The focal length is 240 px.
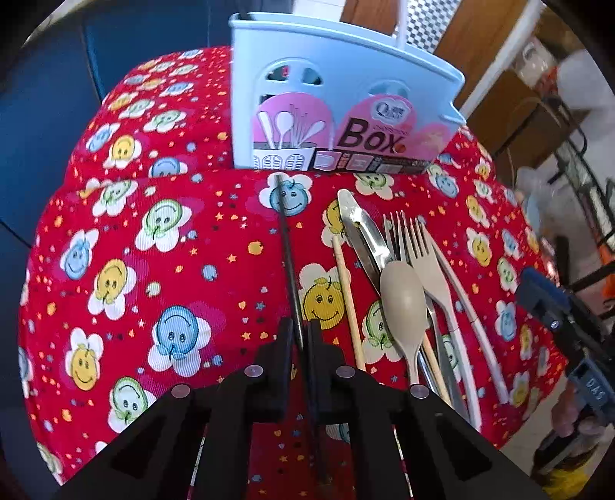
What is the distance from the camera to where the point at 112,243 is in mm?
121

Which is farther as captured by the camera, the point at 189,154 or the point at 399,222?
the point at 189,154

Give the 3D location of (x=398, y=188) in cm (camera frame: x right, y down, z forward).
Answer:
(8.1, -6.3, 18.1)

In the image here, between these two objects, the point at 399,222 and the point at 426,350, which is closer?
the point at 426,350

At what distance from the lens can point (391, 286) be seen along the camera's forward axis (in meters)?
0.135

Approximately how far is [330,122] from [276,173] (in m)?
0.055

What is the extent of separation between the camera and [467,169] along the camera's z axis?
252mm

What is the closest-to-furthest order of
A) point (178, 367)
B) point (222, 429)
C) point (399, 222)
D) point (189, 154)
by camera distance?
1. point (222, 429)
2. point (178, 367)
3. point (399, 222)
4. point (189, 154)

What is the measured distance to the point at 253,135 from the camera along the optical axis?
5.30 inches

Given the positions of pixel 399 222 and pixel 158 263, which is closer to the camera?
pixel 158 263

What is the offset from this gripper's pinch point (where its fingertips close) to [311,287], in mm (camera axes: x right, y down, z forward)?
(6, -21, 6)

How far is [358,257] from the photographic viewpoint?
147mm

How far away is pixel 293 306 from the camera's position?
5.08 inches

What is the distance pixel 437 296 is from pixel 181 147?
23.8 cm

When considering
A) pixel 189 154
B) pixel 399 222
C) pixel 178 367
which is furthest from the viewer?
pixel 189 154

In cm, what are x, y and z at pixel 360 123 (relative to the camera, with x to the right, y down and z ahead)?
(3.8, -9.2, 13.4)

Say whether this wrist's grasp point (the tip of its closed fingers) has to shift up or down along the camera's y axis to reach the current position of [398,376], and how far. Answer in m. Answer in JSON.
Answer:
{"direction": "down", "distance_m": 0.033}

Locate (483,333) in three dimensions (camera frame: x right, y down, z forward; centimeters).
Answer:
(14.0, 5.4, 13.8)

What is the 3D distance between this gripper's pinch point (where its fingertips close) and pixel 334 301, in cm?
2.4

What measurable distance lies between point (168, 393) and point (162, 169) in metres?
0.176

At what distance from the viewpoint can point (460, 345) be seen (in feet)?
0.428

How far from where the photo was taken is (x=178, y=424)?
0.167 ft

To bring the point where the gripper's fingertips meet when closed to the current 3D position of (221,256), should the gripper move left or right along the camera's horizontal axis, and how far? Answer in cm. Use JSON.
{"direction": "left", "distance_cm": 4.7}

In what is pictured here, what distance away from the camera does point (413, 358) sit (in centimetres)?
12.2

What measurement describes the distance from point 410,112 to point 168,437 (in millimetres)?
206

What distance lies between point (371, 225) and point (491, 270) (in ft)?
0.437

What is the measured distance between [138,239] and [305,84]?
0.138 metres
